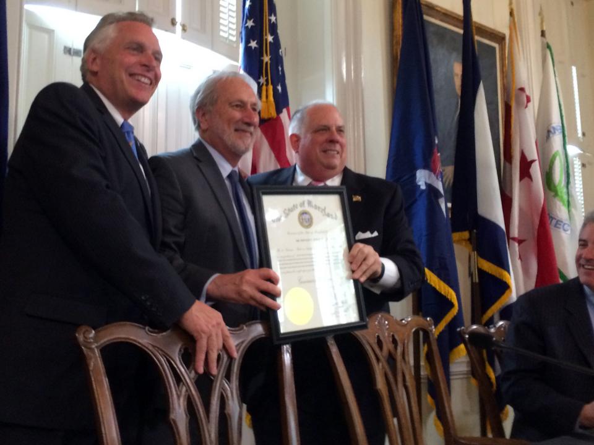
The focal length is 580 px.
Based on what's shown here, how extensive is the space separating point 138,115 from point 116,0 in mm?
468

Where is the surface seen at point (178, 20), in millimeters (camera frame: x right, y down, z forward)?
(-546, -934, 2658)

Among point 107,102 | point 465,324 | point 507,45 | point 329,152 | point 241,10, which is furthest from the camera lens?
point 507,45

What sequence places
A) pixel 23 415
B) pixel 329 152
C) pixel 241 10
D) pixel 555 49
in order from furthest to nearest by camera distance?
1. pixel 555 49
2. pixel 241 10
3. pixel 329 152
4. pixel 23 415

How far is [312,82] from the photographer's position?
3.33 meters

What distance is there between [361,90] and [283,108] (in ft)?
2.04

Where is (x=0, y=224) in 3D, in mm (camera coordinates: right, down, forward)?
(-763, 6, 1483)

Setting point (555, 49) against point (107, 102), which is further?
point (555, 49)

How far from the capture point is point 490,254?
3414 millimetres

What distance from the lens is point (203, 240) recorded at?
164 cm

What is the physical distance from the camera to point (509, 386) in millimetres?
2062

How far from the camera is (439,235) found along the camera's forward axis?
3.09 m

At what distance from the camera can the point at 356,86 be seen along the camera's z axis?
10.7 ft

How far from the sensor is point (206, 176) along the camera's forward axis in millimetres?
1746

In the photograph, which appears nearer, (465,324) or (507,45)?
(465,324)

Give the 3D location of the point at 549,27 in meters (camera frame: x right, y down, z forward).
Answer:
(2.32, -1.80, 5.31)

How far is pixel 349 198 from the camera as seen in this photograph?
6.81ft

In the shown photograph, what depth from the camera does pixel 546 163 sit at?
404cm

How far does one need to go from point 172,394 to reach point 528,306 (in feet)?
5.03

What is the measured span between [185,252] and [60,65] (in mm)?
1131

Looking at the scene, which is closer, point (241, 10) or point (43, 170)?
point (43, 170)

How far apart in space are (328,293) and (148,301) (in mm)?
484

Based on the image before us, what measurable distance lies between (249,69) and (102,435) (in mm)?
2065
